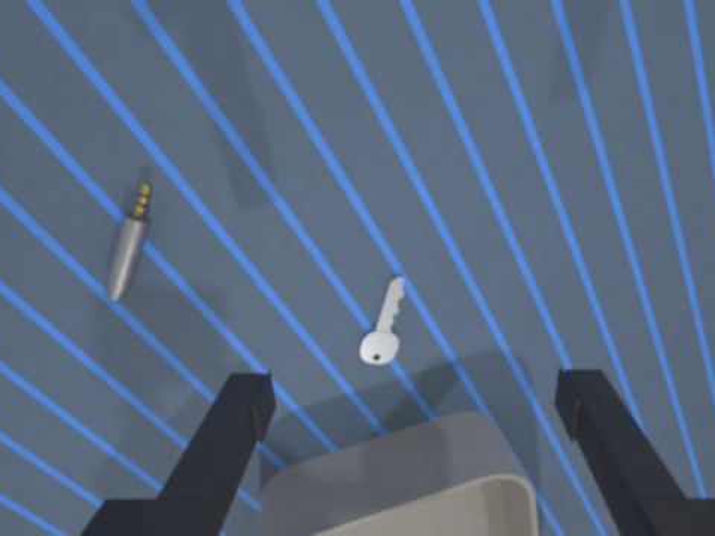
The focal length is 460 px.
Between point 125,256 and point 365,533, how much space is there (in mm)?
216

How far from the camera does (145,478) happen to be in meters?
0.243

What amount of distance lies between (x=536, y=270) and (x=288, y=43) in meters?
0.154

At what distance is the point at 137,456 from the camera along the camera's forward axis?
23.7cm

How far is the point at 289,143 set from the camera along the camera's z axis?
0.609 ft

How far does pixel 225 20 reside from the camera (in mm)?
166

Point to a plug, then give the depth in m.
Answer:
(128,247), 0.184 m

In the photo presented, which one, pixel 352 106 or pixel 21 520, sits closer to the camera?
pixel 352 106

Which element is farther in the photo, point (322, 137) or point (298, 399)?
point (298, 399)

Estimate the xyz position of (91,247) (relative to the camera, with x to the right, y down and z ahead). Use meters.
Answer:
(-0.105, -0.008, 0.192)

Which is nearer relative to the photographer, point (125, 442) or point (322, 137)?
point (322, 137)

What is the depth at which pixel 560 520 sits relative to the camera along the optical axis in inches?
12.46

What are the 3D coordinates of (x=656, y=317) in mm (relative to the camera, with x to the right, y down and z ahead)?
(173, 29, 253)

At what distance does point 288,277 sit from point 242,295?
2.2 centimetres

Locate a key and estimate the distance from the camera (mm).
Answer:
[382,331], 225 mm

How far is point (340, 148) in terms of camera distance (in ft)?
0.620

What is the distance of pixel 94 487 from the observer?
0.240m

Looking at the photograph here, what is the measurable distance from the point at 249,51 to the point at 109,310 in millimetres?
121

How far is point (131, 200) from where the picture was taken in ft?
0.611
